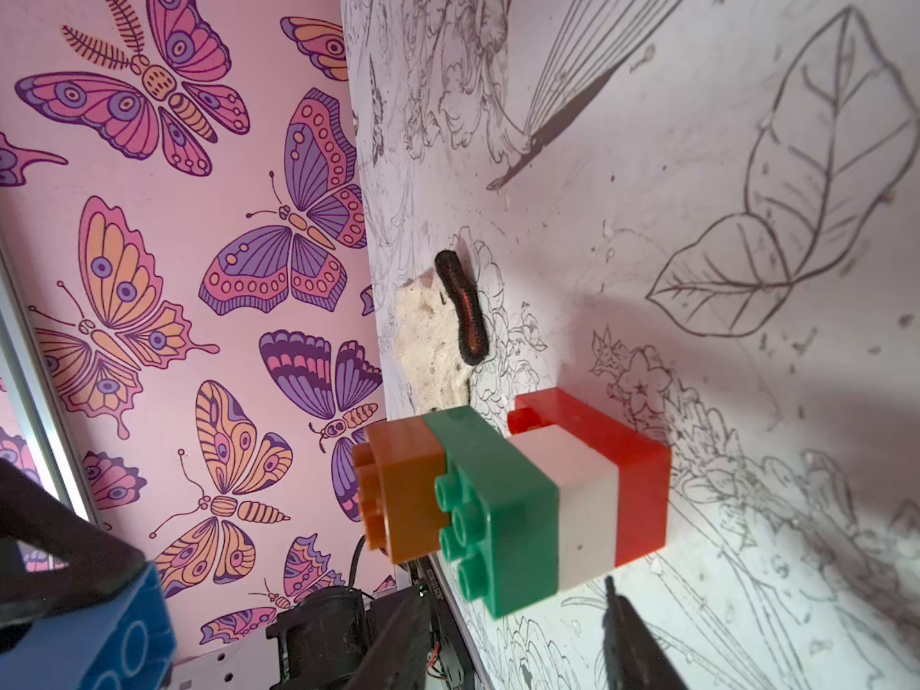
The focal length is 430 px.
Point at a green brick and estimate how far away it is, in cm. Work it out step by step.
Pixel: (495, 492)
Edges: (451, 516), (558, 501)
Size in pixels = √((558 - 451)² + (516 - 501)²) = 108 px
Physical size ≈ 2.7 cm
Distance = focal length · physical size / size in pixels = 430 · 2.7 / 108 = 10.8 cm
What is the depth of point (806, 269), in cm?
8.5
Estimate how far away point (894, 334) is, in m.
0.073
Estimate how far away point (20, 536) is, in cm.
13.1
